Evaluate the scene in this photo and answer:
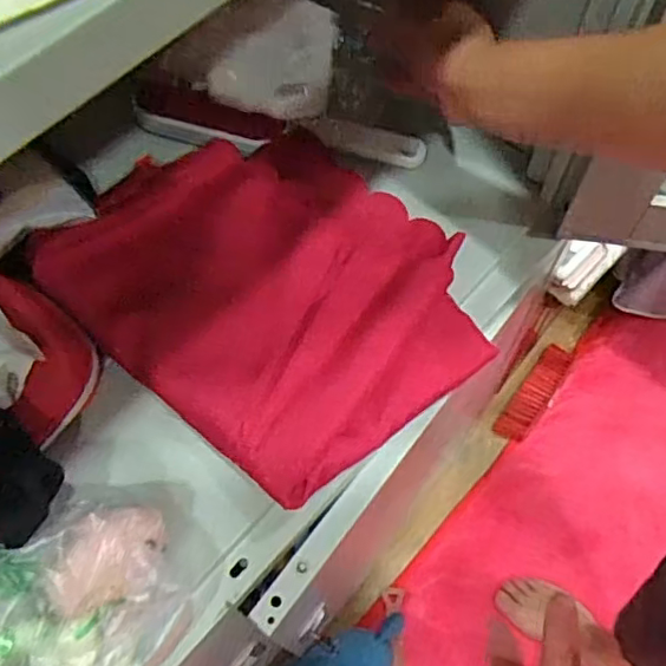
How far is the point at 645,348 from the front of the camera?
1318 millimetres

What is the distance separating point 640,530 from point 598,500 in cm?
8.4

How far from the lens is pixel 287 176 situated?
54.5 cm

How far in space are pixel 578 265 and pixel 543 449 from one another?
63.2 centimetres

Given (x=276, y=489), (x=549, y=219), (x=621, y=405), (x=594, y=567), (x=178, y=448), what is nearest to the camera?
(x=276, y=489)

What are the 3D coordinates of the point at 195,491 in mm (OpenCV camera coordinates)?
(-93, 108, 466)

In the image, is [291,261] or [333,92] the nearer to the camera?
[291,261]

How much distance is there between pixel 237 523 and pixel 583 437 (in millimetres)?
957

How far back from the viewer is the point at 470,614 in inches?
44.12

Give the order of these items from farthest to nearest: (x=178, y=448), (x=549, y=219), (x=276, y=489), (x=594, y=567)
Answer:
(x=594, y=567)
(x=549, y=219)
(x=178, y=448)
(x=276, y=489)

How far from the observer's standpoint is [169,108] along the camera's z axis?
55.7cm

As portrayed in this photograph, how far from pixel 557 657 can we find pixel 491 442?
925 millimetres

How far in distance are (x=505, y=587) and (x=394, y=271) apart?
82.3 cm

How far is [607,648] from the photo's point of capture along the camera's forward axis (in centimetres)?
102.4

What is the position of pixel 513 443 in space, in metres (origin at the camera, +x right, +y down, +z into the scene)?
(0.325, 0.199, 1.240)

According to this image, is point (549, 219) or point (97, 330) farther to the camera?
point (549, 219)

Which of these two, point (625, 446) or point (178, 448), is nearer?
point (178, 448)

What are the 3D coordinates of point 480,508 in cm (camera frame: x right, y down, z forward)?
(25.7, 30.6, 120.2)

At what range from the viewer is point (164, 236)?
1.702 feet

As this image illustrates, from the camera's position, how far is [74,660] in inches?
14.22

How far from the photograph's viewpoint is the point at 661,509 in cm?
121.4

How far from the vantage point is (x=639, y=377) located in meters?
1.302

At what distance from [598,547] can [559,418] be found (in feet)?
0.751
